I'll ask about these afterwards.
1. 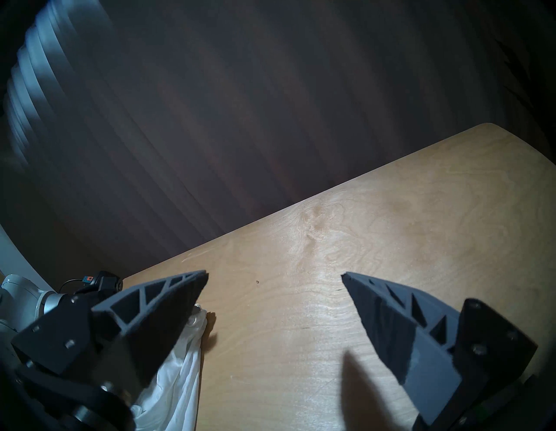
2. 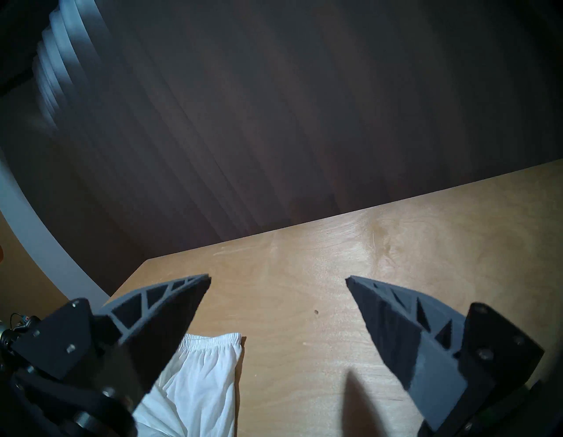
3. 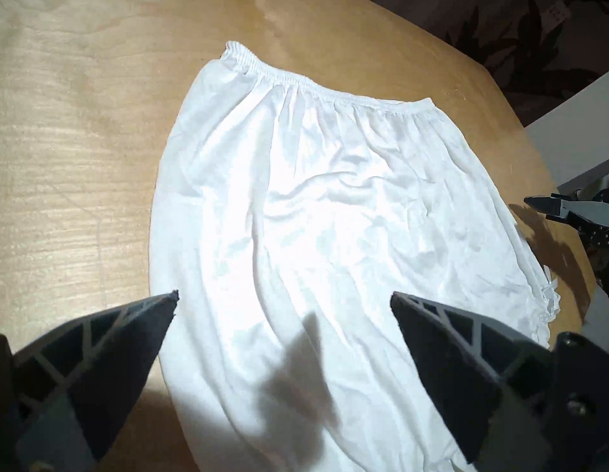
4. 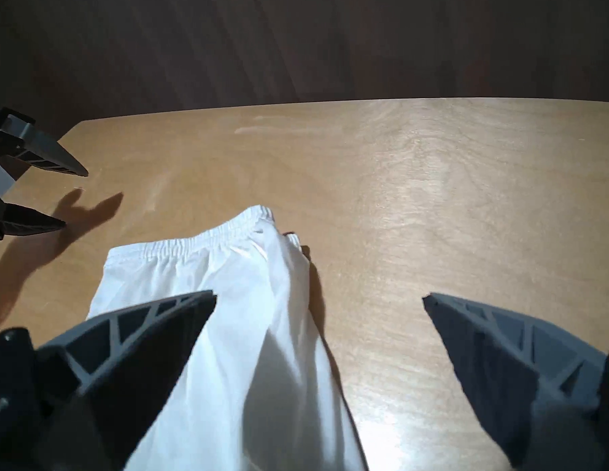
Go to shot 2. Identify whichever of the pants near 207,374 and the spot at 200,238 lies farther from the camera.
The spot at 200,238 lies farther out.
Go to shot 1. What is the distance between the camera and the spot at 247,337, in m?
Somewhere near 0.235 m.
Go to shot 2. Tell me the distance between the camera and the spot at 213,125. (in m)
Depth: 0.974 m.
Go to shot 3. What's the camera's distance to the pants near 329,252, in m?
Roughly 0.200 m from the viewpoint.
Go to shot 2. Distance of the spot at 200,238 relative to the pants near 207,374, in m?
It comes to 1.408 m.
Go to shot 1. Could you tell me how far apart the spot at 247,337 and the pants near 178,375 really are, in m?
Roughly 0.101 m in a straight line.
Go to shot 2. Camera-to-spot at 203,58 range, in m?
About 0.798 m from the camera.
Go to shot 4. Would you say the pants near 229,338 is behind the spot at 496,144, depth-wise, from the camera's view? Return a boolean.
False
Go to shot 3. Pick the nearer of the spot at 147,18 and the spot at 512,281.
The spot at 147,18 sits closer.
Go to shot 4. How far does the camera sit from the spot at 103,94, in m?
Around 1.489 m.
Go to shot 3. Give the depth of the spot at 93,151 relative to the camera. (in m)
Around 0.142 m.
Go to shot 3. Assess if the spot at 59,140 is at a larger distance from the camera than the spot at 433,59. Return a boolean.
False
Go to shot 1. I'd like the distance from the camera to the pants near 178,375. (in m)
That's 0.226 m.
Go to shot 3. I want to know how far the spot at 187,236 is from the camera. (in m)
Depth: 0.152 m.
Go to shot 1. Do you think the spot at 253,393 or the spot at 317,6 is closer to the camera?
I'd say the spot at 253,393.
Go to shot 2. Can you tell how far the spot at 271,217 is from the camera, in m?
The depth is 1.191 m.
